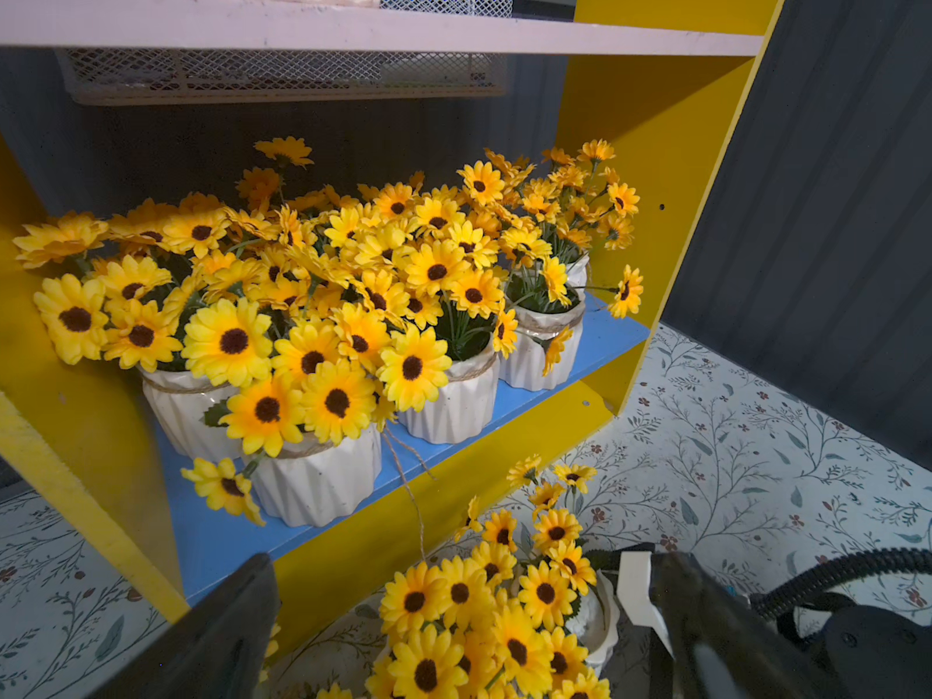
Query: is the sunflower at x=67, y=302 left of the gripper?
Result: yes
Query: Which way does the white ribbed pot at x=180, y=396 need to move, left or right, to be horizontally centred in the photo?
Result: right
